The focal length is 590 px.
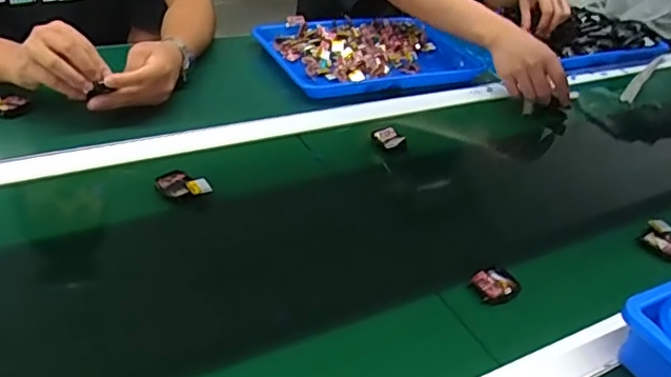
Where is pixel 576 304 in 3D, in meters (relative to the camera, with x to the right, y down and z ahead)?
(0.294, 0.142, 0.720)

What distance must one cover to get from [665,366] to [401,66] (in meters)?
0.611

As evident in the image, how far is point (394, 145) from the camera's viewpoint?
0.747 metres

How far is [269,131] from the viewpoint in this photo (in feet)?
2.737

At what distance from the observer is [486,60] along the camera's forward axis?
985 mm

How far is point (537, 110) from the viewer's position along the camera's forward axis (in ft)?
2.911

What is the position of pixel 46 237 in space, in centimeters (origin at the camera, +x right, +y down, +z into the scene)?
(-54.9, 9.3, 112.4)

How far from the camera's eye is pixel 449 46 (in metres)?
1.025

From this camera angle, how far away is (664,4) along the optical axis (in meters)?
1.188

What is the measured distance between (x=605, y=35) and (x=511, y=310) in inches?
24.92

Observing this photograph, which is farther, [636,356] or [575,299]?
[575,299]

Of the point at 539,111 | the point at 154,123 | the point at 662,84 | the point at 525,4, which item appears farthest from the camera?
the point at 662,84

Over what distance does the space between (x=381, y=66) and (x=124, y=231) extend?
627mm

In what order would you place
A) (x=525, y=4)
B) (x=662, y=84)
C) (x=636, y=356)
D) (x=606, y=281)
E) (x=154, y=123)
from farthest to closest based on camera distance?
(x=662, y=84) → (x=525, y=4) → (x=154, y=123) → (x=606, y=281) → (x=636, y=356)

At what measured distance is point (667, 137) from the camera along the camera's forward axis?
1.345 metres

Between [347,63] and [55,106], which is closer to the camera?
[55,106]

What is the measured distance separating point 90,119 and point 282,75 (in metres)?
0.287

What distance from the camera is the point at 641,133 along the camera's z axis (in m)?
1.341

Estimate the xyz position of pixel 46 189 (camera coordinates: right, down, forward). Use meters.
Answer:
(-0.539, 0.001, 1.104)

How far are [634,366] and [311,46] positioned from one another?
657mm

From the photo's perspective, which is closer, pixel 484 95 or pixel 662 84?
pixel 484 95

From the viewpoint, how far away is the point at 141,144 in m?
0.769
